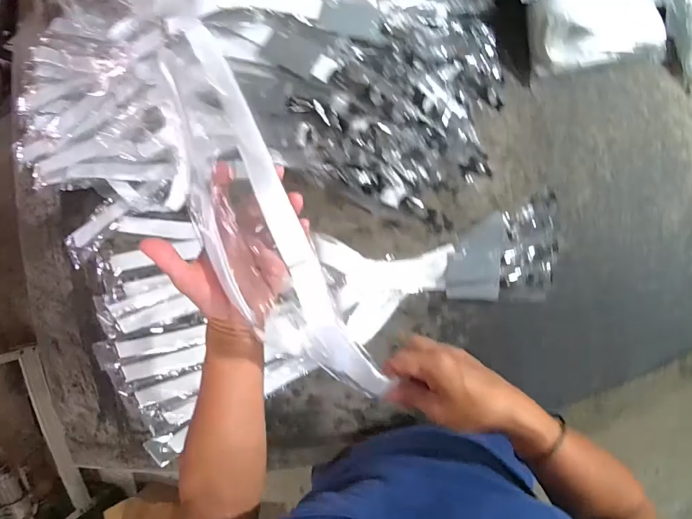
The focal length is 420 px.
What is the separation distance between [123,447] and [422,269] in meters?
0.590

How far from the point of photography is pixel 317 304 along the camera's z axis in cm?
37.4

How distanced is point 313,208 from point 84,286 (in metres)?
0.424

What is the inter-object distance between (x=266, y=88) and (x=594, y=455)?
1.704 feet

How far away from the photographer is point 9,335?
1.749m

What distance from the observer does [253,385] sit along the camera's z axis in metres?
0.413

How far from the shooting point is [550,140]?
0.536 metres

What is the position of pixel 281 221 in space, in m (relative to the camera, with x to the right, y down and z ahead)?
(-0.056, -0.034, 0.365)

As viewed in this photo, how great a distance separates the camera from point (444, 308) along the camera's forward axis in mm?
568

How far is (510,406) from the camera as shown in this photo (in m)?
0.335

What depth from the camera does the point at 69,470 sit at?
4.278 ft

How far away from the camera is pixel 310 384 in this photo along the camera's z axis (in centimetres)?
59.1

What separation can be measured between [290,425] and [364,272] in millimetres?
262

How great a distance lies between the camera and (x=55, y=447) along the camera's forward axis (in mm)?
1273

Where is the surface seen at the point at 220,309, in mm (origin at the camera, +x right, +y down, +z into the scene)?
(-123, 51, 402)

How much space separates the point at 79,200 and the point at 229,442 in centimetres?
52.5

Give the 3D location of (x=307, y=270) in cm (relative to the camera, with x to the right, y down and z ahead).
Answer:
(-3.4, 0.9, 36.8)

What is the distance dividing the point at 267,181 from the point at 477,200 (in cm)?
31.5
